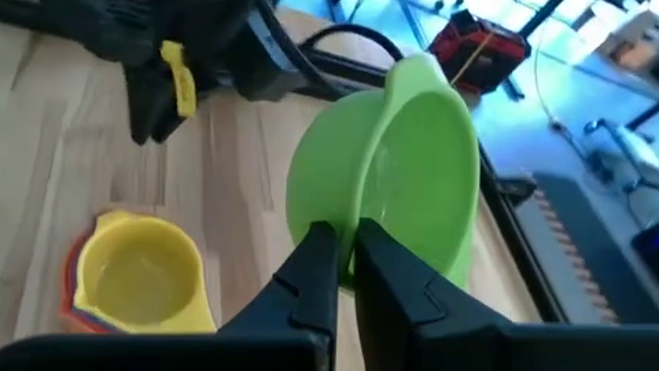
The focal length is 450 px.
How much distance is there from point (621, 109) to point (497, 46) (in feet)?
6.79

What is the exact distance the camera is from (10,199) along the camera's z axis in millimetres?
305

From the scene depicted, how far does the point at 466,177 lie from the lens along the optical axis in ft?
0.53

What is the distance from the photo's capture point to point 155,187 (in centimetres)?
37.0

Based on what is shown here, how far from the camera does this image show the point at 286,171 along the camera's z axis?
45.6cm

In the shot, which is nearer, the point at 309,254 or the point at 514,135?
the point at 309,254

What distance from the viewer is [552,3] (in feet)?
9.53

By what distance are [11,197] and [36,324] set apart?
0.322ft

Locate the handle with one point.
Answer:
(416,72)

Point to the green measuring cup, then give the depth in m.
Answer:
(404, 176), 0.164 m

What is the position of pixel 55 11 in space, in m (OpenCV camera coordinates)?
(-0.149, -0.094, 0.226)

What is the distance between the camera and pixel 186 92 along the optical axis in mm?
290

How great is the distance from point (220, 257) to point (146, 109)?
5.27 inches

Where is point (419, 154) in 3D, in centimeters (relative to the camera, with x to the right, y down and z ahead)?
(3.2, -1.1, 16.1)

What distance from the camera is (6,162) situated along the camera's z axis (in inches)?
12.57

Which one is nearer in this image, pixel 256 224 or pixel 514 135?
pixel 256 224

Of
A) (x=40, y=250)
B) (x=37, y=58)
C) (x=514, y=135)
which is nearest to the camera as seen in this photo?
(x=40, y=250)

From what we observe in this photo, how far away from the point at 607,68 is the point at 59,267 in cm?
509.4

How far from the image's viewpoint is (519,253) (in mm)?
550
